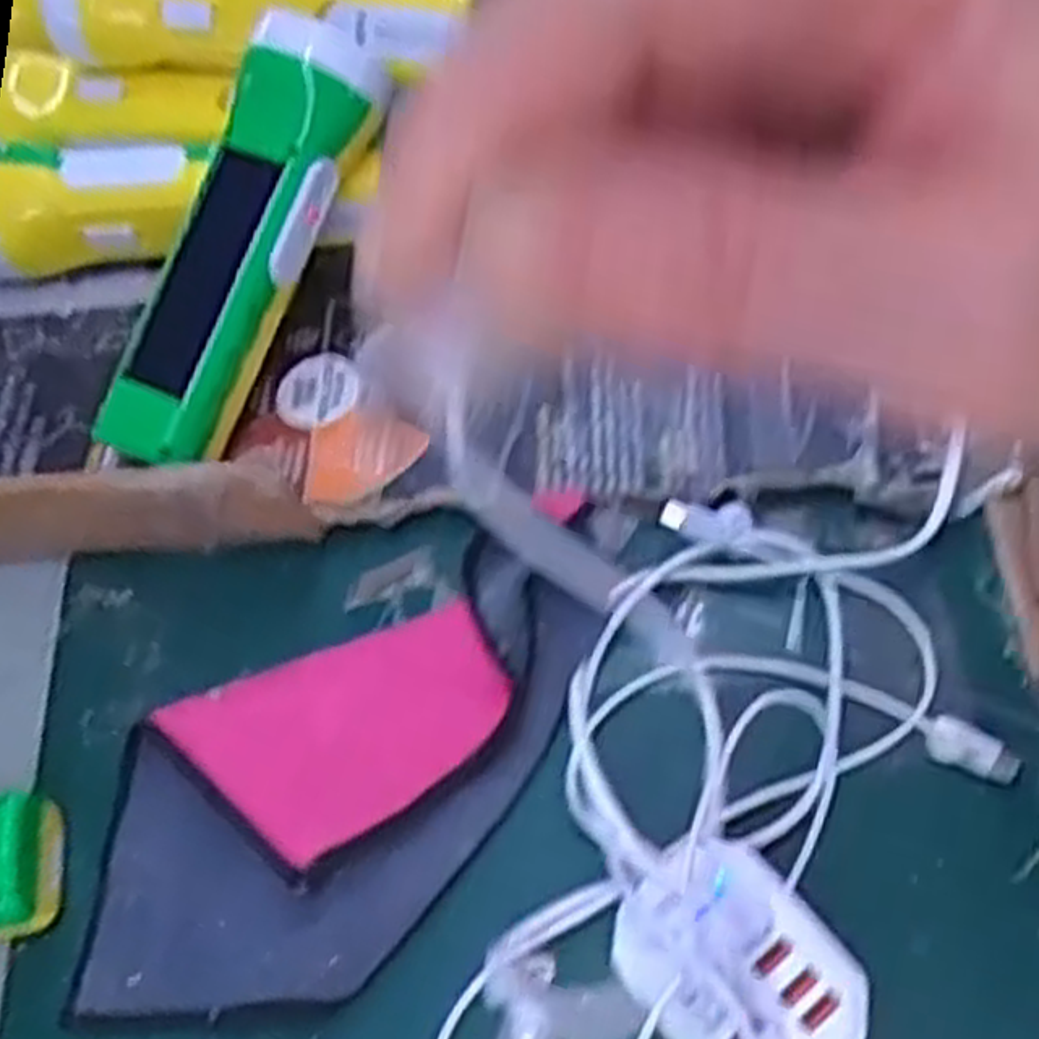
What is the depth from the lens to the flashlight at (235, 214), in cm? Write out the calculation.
Opposite edges: (332, 23), (152, 465)
Physical size parallel to the image plane ~ 17.2 cm
Size in pixels = sqrt((332 - 152)**2 + (465 - 23)**2) = 477 px
Focal length ~ 1260 px
Distance = focal length * physical size / size in pixels = 1260 * 17.2 / 477 = 45.4 cm
